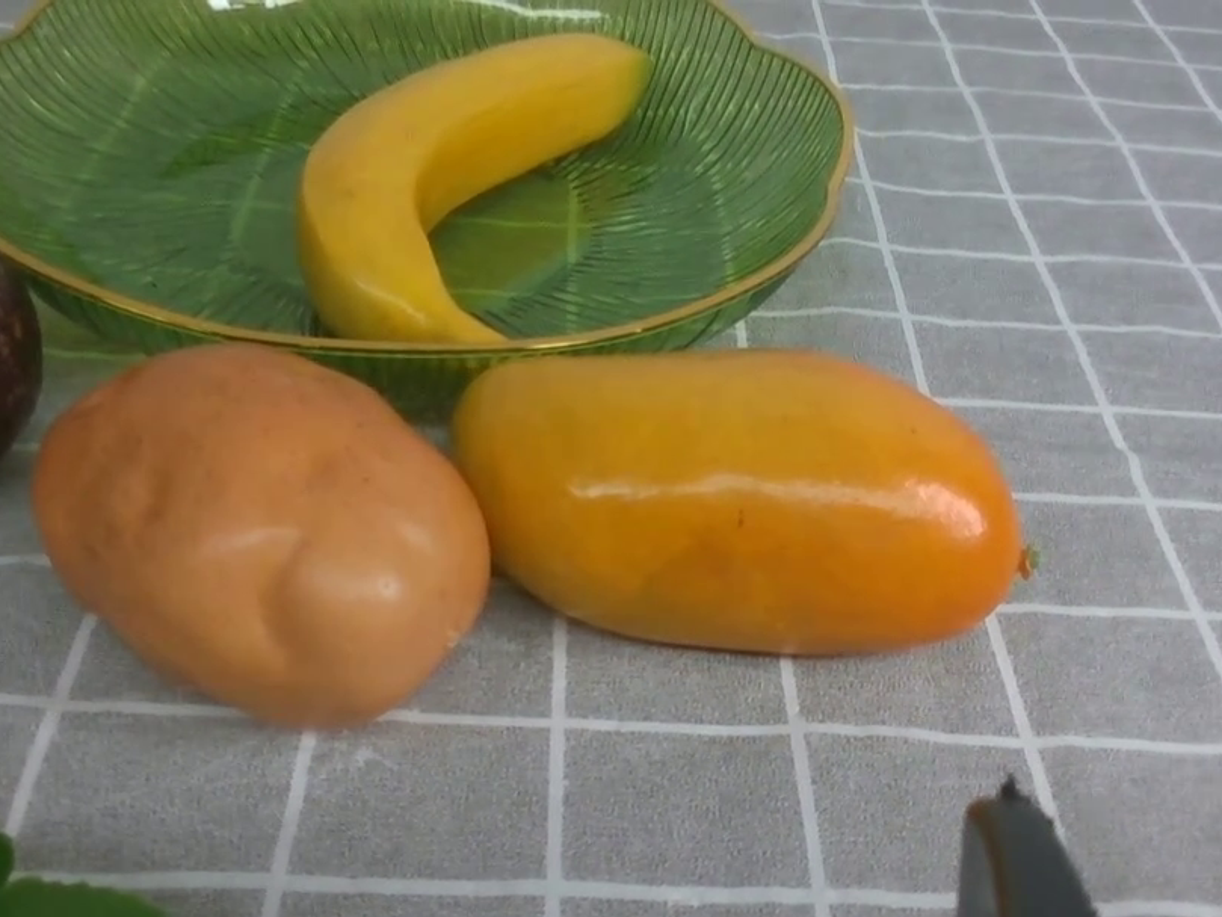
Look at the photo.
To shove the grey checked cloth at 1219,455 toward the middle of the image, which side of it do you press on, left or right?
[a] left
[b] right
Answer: b
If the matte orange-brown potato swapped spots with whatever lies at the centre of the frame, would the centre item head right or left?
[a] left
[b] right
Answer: a
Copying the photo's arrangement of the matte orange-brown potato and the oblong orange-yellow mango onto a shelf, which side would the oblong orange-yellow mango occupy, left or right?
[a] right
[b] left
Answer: a
